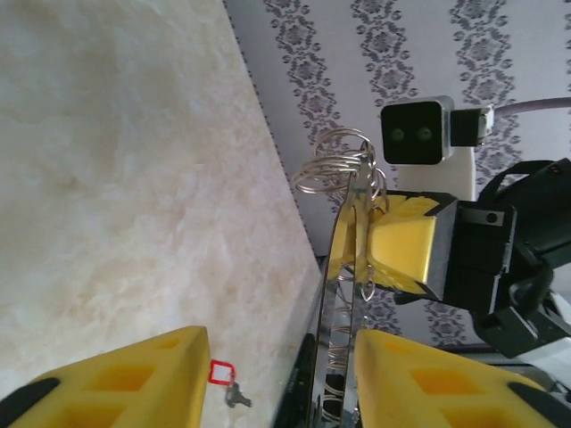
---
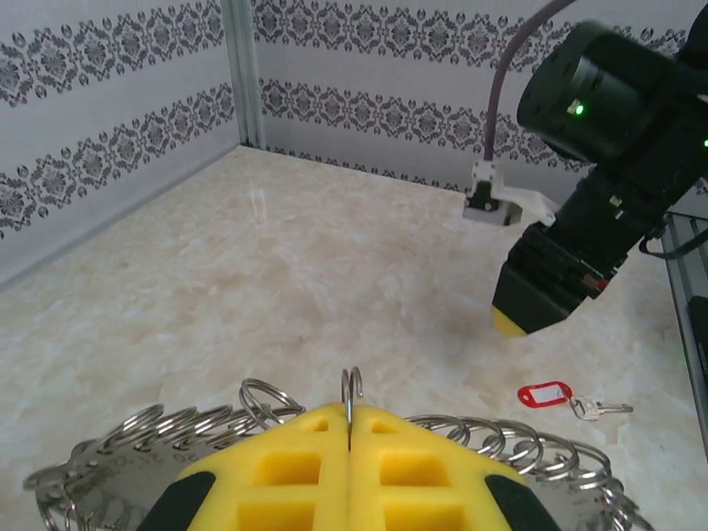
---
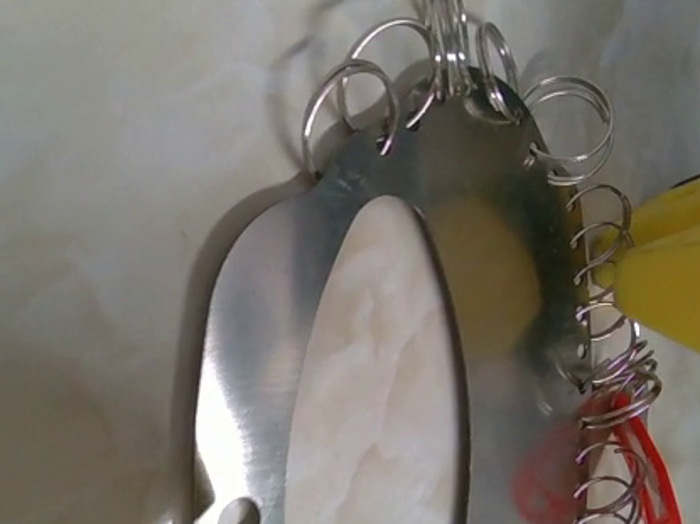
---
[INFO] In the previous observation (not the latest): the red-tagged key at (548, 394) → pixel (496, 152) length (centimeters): 44
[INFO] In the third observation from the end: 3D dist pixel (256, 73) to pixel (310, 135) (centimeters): 15
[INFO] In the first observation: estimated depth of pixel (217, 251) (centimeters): 40
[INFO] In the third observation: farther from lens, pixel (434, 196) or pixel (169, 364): pixel (434, 196)
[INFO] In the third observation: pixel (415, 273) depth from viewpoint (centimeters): 14
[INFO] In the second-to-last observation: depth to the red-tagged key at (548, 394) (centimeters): 39
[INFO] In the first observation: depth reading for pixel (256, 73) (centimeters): 64
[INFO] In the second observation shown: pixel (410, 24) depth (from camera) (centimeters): 66
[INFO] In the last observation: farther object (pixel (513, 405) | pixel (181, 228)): pixel (513, 405)
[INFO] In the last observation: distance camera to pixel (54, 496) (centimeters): 9
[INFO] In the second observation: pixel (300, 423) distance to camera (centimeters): 8
